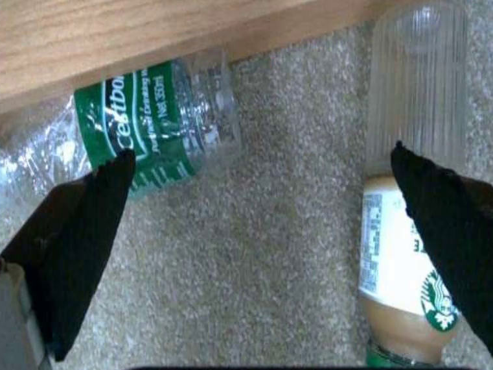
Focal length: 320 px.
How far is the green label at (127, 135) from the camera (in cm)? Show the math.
Real size ≈ 5.3 cm
Endpoints: (85, 148), (180, 121)
Apparent size = √((180 - 85)² + (148 - 121)²) = 99 px
Depth = focal length · real size / apparent size = 320 · 5.3 / 99 = 17.1 cm
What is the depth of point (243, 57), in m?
0.229
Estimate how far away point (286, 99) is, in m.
0.225
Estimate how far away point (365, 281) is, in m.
0.179
